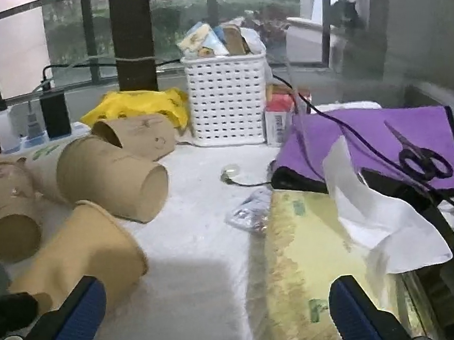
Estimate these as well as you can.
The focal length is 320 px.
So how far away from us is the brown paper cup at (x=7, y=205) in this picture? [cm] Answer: 22.9
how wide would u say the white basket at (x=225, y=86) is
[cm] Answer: 9.1
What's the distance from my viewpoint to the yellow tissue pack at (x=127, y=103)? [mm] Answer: 403
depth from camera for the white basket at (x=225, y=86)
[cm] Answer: 36.4
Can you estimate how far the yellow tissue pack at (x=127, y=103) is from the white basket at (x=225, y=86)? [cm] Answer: 13.5
